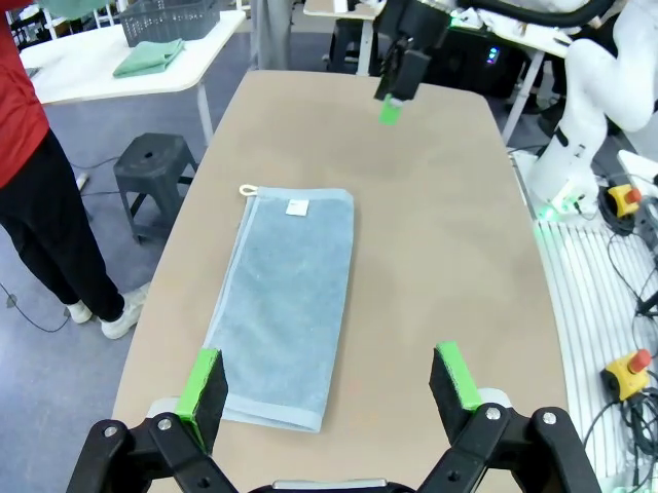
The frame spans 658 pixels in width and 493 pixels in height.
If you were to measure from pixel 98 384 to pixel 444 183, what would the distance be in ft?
4.642

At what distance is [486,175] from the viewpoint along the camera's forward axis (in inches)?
25.88

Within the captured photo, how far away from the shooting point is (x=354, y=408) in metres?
0.416

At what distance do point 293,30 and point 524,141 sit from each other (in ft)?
7.170

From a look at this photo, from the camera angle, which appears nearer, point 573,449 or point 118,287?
point 573,449

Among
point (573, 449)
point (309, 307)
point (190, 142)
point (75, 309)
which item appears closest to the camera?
point (573, 449)

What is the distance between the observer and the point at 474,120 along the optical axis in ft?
2.493

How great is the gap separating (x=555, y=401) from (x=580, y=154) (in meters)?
0.557

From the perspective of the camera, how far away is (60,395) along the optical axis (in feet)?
3.839

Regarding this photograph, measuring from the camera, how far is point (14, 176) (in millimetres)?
640

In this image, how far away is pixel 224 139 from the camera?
0.687 m

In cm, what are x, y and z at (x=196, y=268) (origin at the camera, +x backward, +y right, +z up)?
(-51.8, -18.7, -2.1)

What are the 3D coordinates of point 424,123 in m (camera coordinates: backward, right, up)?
(-0.737, 0.205, 0.274)

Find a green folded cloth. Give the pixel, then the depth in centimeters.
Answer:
[149,58], 83.5 centimeters

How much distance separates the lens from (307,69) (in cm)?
249.9

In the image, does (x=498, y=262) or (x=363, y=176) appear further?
(x=363, y=176)

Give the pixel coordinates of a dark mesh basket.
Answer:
[171,20]

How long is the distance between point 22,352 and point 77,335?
1.104ft

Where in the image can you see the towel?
(282,298)

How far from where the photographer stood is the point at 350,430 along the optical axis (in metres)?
0.400
